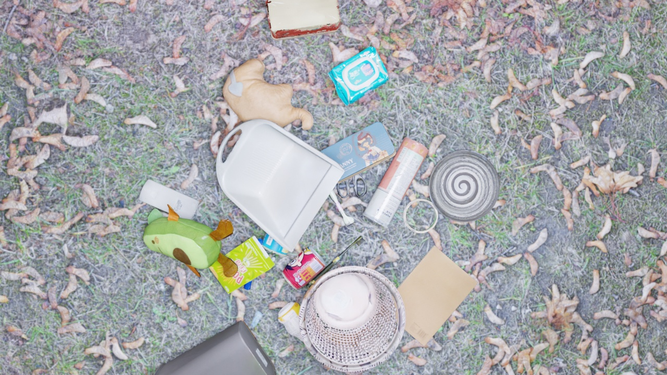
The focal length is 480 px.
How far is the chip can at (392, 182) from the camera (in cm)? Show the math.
Edges: (417, 142), (374, 222)
Real size parallel to the image plane ≈ 21.9 cm
Size in pixels = sqrt((417 - 374)^2 + (222 - 142)^2) = 91 px
Depth = focal length * real size / size in pixels = 480 * 21.9 / 91 = 115.5 cm
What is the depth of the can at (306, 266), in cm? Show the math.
Edges: (287, 282), (319, 255)
Real size parallel to the image plane ≈ 10.1 cm
Size in pixels = sqrt((319 - 287)^2 + (282 - 255)^2) = 42 px
Depth = focal length * real size / size in pixels = 480 * 10.1 / 42 = 115.4 cm
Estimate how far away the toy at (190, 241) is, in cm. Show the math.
Edges: (143, 241), (236, 264)
Real size parallel to the image plane ≈ 21.9 cm
Size in pixels = sqrt((236 - 143)^2 + (264 - 241)^2) = 96 px
Depth = focal length * real size / size in pixels = 480 * 21.9 / 96 = 109.5 cm
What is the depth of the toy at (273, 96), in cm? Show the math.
Edges: (235, 68), (309, 129)
Real size parallel to the image plane ≈ 22.8 cm
Size in pixels = sqrt((309 - 235)^2 + (129 - 68)^2) = 96 px
Depth = focal length * real size / size in pixels = 480 * 22.8 / 96 = 114.0 cm
